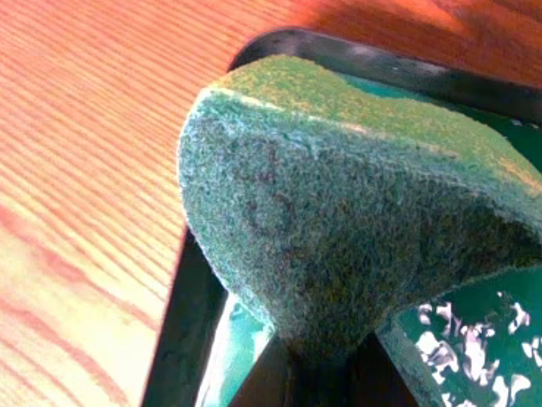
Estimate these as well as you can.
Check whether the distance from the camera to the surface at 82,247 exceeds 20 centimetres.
Yes
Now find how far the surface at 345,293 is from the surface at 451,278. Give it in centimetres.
That's roughly 1.8 centimetres.
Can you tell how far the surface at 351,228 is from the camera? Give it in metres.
The camera is 0.075 metres from the surface at 351,228.
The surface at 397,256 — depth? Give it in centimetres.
Close to 7.6 centimetres.
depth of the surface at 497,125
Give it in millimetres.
About 176 millimetres from the camera.
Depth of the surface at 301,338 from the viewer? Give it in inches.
3.2 inches from the camera.
